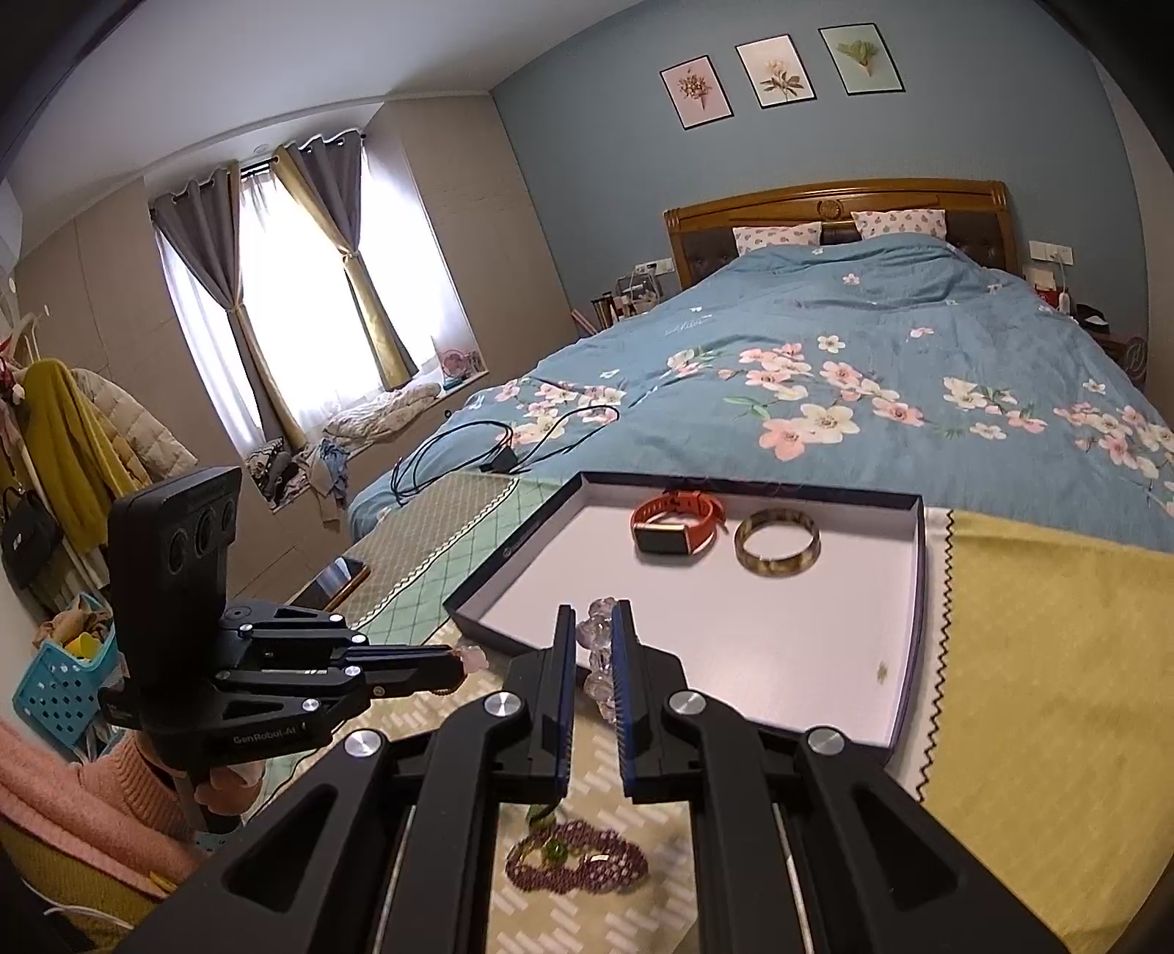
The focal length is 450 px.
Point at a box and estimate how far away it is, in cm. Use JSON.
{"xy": [817, 647], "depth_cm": 22.5}
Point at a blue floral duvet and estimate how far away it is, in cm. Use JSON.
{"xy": [890, 362], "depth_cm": 69.7}
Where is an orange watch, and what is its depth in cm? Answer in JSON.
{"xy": [658, 538], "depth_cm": 32.8}
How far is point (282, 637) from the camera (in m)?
0.177
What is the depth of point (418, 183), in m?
1.947
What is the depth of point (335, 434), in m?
2.079
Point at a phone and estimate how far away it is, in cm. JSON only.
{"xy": [344, 574], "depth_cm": 45.5}
